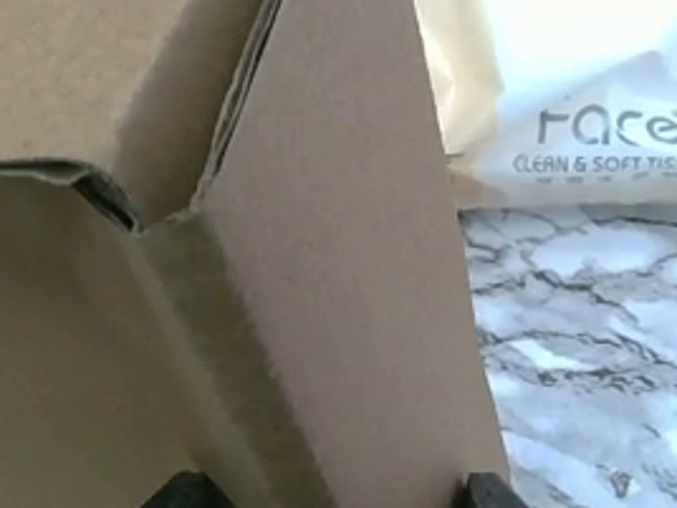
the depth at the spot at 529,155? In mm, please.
about 233 mm
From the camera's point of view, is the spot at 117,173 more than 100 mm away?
no
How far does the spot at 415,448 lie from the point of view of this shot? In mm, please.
about 135 mm
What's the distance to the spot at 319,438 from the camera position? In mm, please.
about 104 mm
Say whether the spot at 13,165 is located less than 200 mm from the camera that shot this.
yes
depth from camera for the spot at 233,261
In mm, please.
about 88 mm
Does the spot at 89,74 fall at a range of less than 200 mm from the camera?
yes
